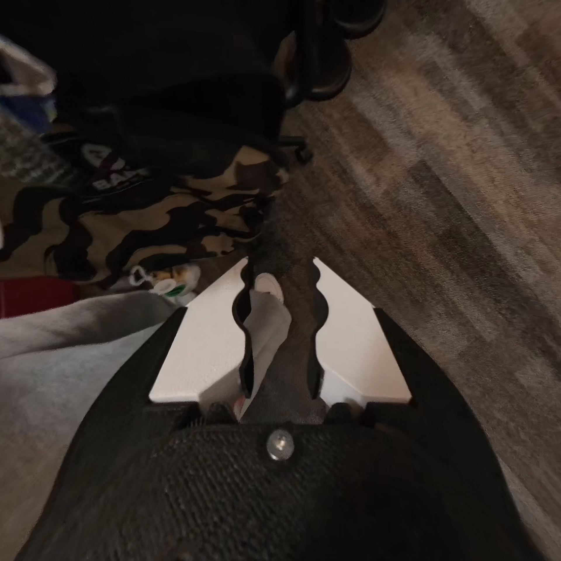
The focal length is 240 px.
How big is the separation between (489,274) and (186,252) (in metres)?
1.09

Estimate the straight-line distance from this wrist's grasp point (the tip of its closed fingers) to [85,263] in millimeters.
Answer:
211

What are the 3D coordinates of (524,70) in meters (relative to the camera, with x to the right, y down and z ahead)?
(0.890, -0.767, 0.859)

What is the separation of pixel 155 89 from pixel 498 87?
1.31 meters

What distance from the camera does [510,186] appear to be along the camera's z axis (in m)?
0.88

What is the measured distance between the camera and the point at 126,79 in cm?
8.5

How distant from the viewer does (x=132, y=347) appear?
0.27 metres

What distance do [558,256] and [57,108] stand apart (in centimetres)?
139.1

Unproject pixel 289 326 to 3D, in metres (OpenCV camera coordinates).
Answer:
(0.037, 0.182, 0.937)

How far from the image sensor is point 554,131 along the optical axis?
0.87 meters

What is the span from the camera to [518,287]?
902mm

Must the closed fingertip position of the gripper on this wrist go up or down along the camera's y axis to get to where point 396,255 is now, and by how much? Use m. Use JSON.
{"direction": "up", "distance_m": 0.082}

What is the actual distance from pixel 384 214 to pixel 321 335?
0.95 metres

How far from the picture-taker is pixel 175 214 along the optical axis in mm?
263

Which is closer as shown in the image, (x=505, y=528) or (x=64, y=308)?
(x=505, y=528)

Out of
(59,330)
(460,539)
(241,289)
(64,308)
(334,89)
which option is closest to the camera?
(460,539)

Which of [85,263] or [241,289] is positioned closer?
[241,289]

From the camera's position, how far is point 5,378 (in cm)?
18.7

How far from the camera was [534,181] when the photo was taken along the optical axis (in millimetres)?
880

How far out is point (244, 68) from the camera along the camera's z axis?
0.11 m

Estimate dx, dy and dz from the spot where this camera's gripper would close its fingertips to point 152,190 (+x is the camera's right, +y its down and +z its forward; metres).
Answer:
(-0.117, -0.067, 0.061)

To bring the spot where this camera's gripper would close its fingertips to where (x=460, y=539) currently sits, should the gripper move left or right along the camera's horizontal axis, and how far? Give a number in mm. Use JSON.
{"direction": "right", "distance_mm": 29}

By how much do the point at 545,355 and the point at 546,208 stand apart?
0.56 m

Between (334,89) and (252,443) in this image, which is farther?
(334,89)

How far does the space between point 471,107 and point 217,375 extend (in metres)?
1.27

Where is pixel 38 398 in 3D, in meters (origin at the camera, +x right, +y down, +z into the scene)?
(-0.190, 0.093, 0.185)

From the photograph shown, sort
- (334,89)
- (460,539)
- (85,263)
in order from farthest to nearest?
(334,89), (85,263), (460,539)
